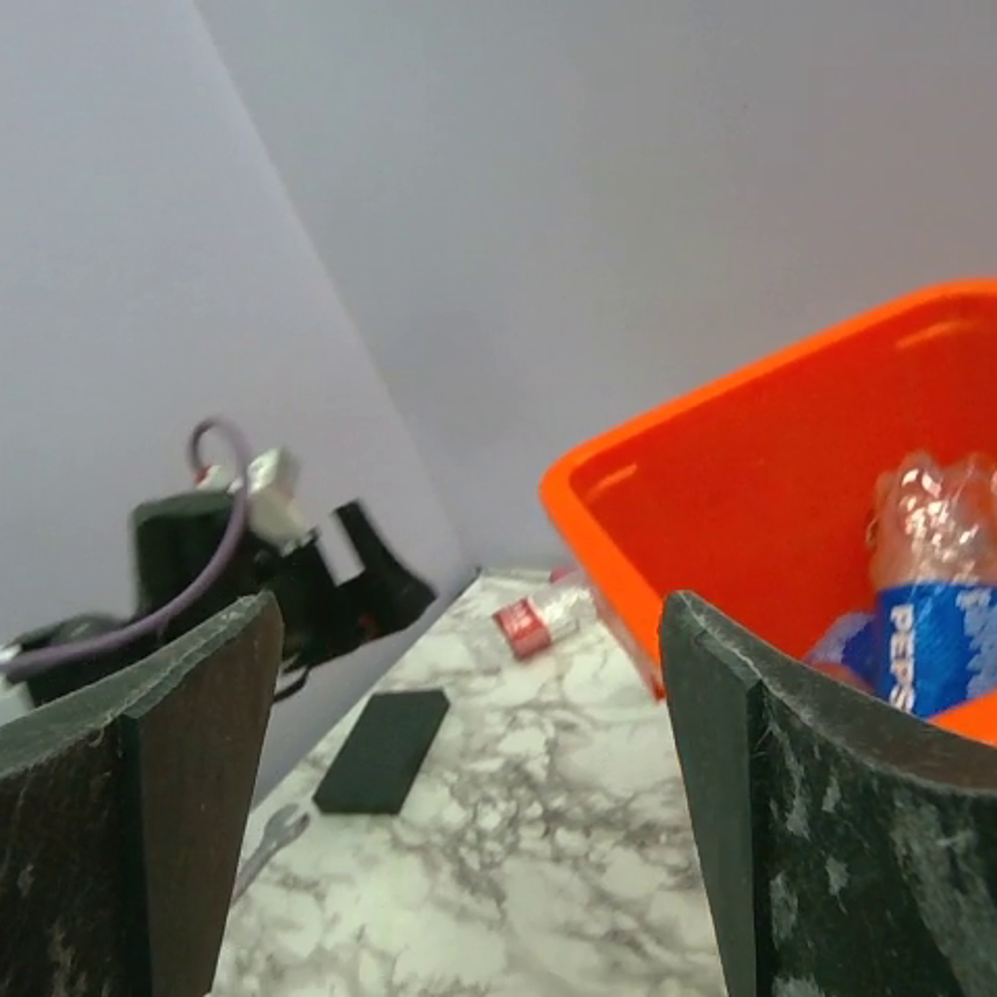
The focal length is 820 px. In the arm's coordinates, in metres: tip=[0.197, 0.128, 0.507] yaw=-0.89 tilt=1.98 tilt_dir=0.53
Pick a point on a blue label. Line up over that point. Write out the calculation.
Blue label: at (952, 644)
Where the gripper would land: below the picture
Gap right in the picture ≈ 0.148 m
Gap up in the picture ≈ 0.165 m
Picture right, in the arm's axes = (cos(yaw), sin(yaw)) = (cos(-0.89), sin(-0.89)) = (0.629, -0.777)
Picture up, in the arm's axes = (-sin(yaw), cos(yaw)) = (0.777, 0.629)
Move = gap right · picture right + gap up · picture up = 0.148 · (0.629, -0.777) + 0.165 · (0.777, 0.629) = (0.221, -0.011) m
New position = tip + move = (0.197, 0.128) + (0.221, -0.011) = (0.418, 0.117) m
Length of the move = √(0.221² + (-0.011)²) = 0.221 m
Lined up to begin with (within 0.02 m)? 0.221 ≥ 0.02, so no
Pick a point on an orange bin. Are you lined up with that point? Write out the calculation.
Orange bin: at (730, 497)
Where the gripper would land: below the picture
Gap right in the picture ≈ 0.095 m
Gap up in the picture ≈ 0.324 m
Picture right, in the arm's axes = (cos(yaw), sin(yaw)) = (cos(-0.89), sin(-0.89)) = (0.629, -0.777)
Picture up, in the arm's axes = (-sin(yaw), cos(yaw)) = (0.777, 0.629)
Move = gap right · picture right + gap up · picture up = 0.095 · (0.629, -0.777) + 0.324 · (0.777, 0.629) = (0.312, 0.130) m
New position = tip + move = (0.197, 0.128) + (0.312, 0.130) = (0.509, 0.258) m
Length of the move = √(0.312² + 0.130²) = 0.338 m
Lined up (within 0.02 m)? 0.338 ≥ 0.02, so no
